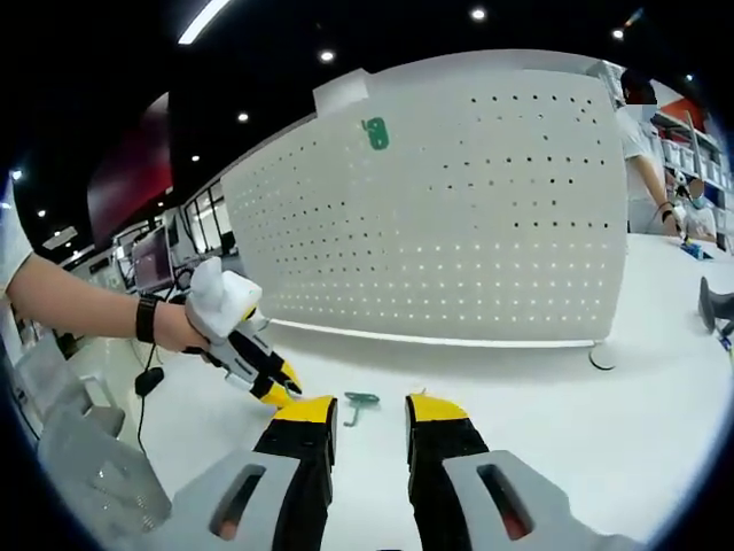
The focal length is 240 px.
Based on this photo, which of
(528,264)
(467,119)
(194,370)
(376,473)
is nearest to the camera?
(376,473)

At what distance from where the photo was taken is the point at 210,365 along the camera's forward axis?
41.3cm

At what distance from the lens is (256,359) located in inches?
10.50

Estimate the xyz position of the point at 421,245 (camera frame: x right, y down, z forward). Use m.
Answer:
(0.067, -0.051, 0.313)

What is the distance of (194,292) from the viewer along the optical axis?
19.8cm

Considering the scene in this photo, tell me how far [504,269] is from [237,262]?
2590 mm

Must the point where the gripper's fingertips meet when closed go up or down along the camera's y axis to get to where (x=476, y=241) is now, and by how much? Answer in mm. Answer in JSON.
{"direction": "up", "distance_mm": 108}

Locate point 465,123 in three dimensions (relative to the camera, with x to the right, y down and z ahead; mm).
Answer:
(109, -186, 220)

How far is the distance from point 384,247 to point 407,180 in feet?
0.326

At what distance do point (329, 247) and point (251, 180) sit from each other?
220 mm

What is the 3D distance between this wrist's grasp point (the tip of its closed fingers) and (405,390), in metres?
0.183

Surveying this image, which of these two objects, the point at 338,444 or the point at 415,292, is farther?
the point at 415,292

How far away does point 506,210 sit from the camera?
24.5cm

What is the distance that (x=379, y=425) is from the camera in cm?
24.4

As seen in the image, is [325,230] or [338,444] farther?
[325,230]

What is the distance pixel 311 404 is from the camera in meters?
0.092

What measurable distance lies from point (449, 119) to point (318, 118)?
18.9 centimetres

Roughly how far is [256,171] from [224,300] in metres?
0.298

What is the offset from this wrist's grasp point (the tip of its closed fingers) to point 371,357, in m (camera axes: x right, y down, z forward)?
(-0.011, 0.060, 0.241)

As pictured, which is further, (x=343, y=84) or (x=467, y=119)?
(x=343, y=84)

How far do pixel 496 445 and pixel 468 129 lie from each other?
1.126ft

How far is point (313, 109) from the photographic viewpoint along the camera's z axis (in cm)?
304.7

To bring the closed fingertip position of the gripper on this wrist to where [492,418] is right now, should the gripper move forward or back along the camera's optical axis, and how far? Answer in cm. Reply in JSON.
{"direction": "forward", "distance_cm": 8.4}

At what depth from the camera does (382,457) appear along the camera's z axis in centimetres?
20.2

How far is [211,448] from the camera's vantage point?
0.711ft

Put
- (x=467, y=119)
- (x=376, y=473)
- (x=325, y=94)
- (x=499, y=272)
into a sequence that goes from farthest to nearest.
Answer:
(x=325, y=94) > (x=499, y=272) > (x=467, y=119) > (x=376, y=473)

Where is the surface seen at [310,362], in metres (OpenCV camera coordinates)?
(-0.102, 0.131, 0.384)
